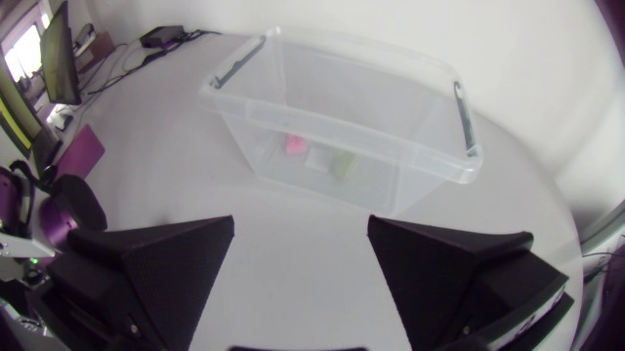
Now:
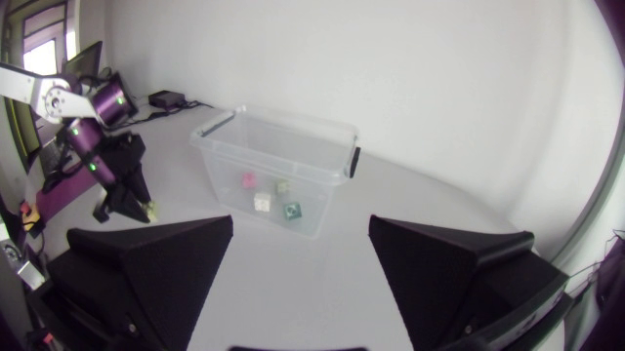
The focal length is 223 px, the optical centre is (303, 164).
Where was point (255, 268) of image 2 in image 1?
[325, 272]
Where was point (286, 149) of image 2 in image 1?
[346, 87]
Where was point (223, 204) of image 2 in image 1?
[259, 175]
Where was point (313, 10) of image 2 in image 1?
out of view
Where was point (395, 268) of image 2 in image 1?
on the gripper
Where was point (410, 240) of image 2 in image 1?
on the gripper
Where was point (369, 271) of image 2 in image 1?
hidden
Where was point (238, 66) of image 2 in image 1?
out of view
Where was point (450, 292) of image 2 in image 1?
on the gripper
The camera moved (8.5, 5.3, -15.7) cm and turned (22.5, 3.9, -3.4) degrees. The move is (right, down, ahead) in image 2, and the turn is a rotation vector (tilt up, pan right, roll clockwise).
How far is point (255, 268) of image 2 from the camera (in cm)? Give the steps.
Match in image 1: (325, 272)
Lens distortion: too large to triangulate
Depth ≈ 35.0 cm
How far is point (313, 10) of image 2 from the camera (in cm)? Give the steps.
Match in image 1: out of view, so can't triangulate
Depth ≈ 56.7 cm
